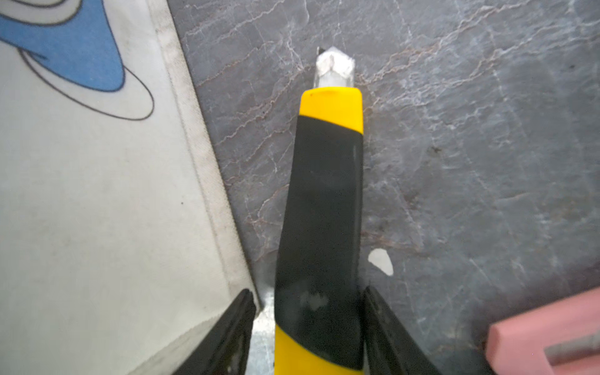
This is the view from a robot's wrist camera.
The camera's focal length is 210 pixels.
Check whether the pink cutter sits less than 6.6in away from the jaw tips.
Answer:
yes
